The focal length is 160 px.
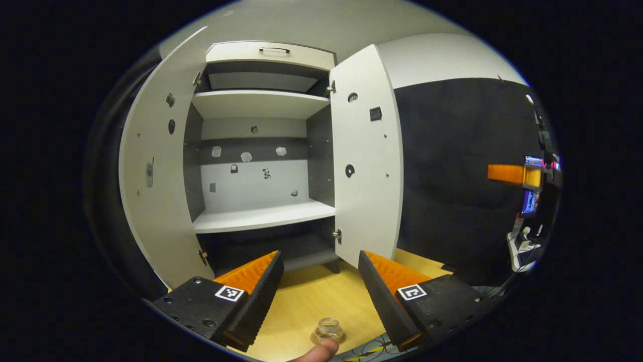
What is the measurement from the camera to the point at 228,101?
1.341ft

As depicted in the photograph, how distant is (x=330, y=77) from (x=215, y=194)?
69.5 cm

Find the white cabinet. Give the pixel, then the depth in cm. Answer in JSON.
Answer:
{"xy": [261, 218], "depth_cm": 46.4}

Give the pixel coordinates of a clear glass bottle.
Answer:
(328, 329)

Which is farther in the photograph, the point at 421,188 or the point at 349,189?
the point at 421,188

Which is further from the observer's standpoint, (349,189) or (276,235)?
(276,235)

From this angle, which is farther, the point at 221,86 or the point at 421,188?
the point at 421,188

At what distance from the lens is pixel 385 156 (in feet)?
1.095

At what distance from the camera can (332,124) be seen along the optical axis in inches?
19.94

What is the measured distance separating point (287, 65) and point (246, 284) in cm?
66.1

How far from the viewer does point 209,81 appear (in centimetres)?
40.2

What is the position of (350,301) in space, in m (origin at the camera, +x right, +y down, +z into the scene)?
(0.098, 0.441, 0.385)

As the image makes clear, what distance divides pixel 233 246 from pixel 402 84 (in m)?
1.869

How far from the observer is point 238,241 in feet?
1.900

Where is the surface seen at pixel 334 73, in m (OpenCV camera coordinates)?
(0.050, -0.462, 0.460)

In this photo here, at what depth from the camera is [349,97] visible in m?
0.411

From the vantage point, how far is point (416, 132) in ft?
2.891

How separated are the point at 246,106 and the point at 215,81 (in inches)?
9.51

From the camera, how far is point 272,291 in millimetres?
95
